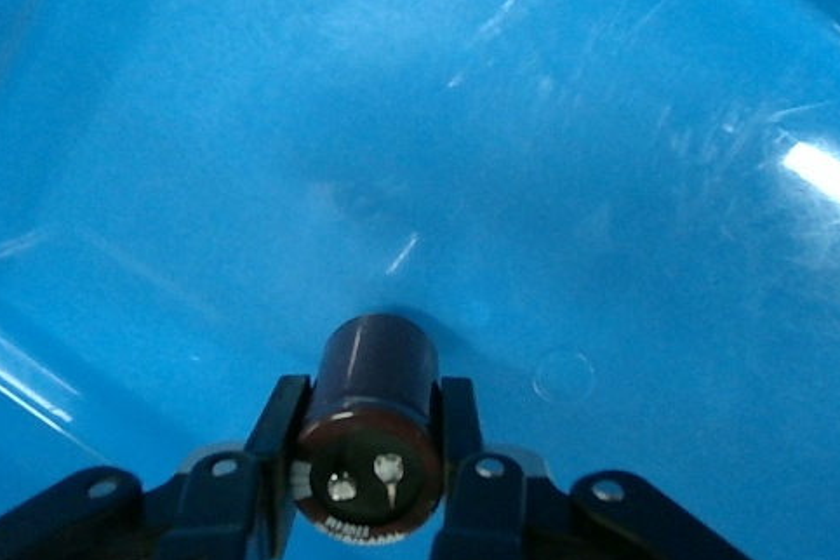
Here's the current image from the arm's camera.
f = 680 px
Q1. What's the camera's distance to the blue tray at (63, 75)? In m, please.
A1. ~0.179 meters

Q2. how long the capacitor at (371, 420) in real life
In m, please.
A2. ~0.051 meters

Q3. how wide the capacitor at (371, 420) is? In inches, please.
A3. ~1.0 inches

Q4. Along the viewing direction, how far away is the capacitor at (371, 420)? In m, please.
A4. ~0.127 meters

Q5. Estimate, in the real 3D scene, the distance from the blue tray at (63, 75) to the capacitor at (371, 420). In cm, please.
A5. ~12.5 centimeters

